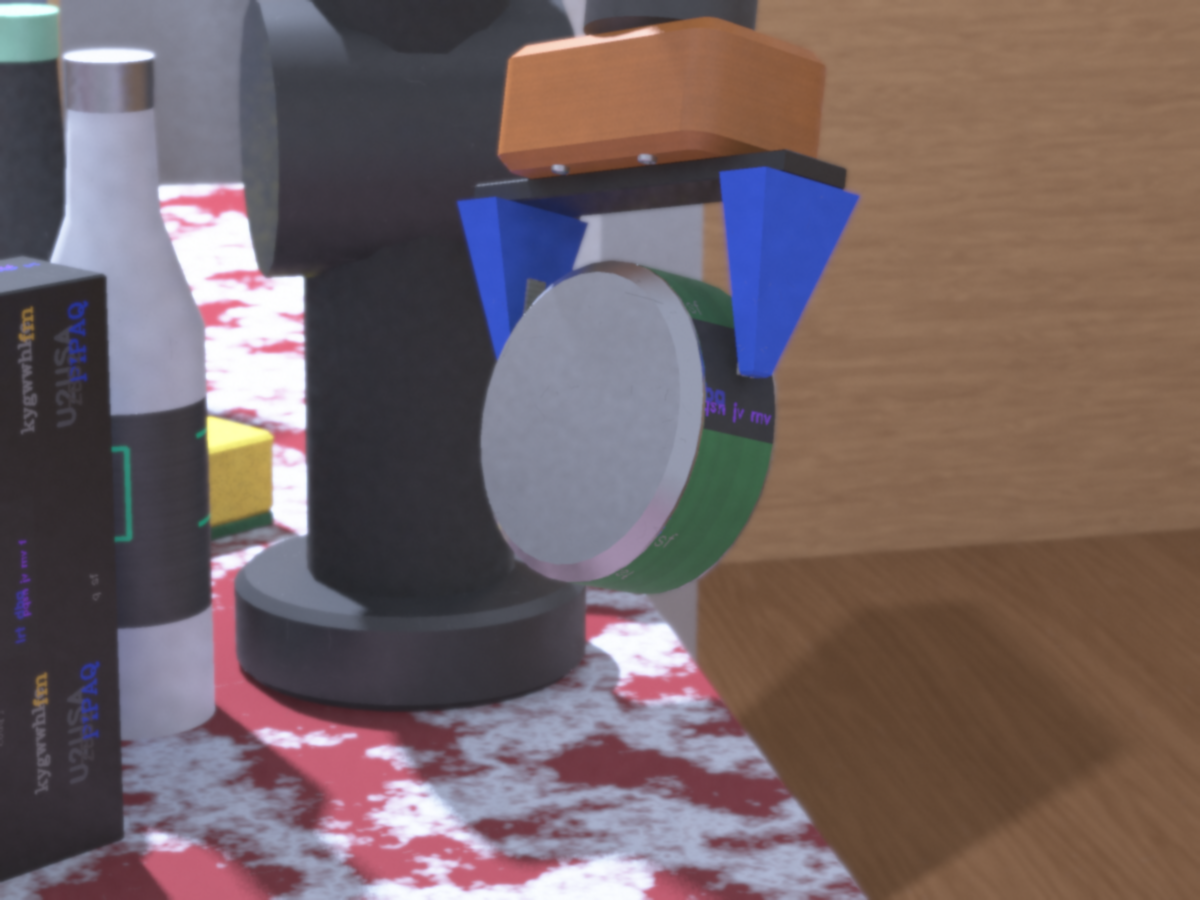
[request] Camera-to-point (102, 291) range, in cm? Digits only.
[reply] 96.7
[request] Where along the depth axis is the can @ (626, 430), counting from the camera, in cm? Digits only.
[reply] 82.0
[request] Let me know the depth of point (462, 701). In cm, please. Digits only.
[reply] 113.2
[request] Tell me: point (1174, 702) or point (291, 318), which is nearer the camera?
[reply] point (291, 318)
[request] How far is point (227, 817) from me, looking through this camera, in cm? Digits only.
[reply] 103.3
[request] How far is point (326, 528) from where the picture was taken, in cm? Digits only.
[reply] 115.5
